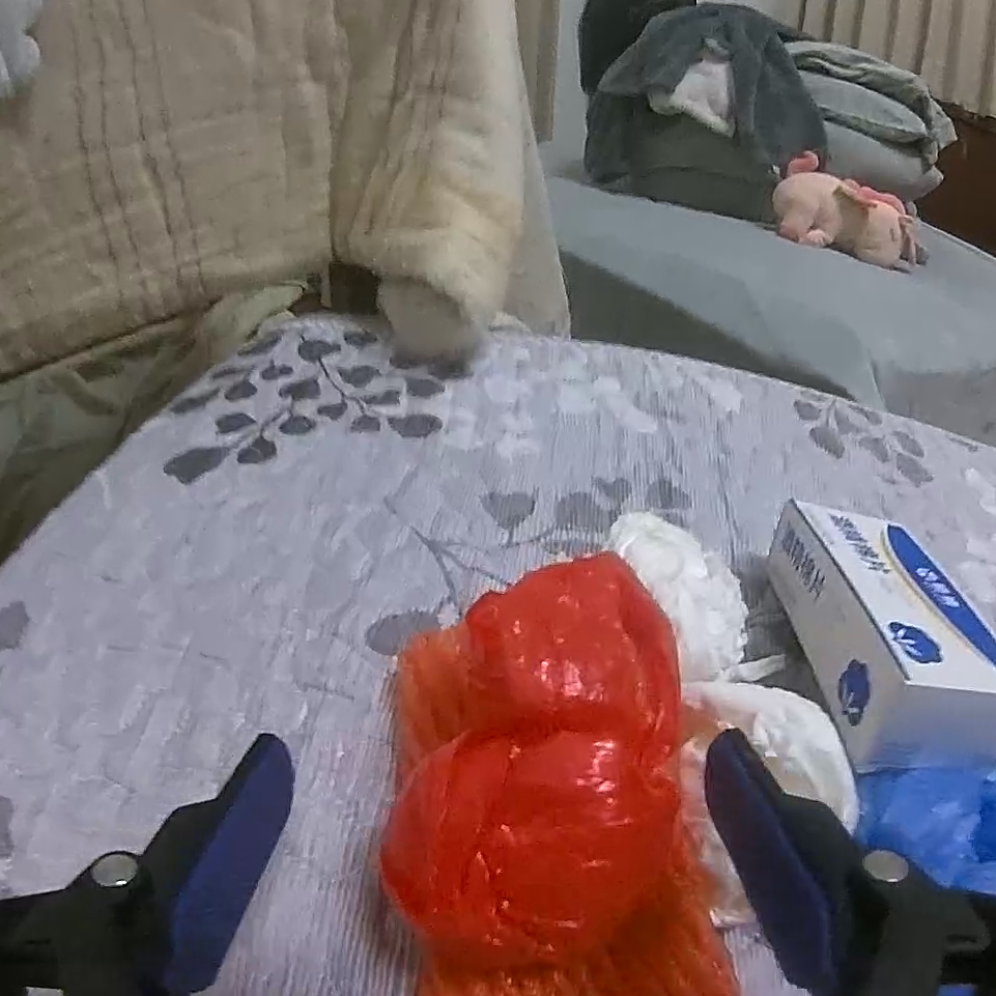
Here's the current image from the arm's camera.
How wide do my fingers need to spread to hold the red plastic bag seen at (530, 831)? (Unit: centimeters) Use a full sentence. To fit around the red plastic bag seen at (530, 831), the fingers should spread 5 centimeters.
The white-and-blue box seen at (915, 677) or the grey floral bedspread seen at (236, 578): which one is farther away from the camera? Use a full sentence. Of the white-and-blue box seen at (915, 677) and the grey floral bedspread seen at (236, 578), the one sitting further away is the grey floral bedspread.
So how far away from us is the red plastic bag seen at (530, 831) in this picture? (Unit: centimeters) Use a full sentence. From the viewpoint of this photo, the red plastic bag seen at (530, 831) is 10 centimeters away.
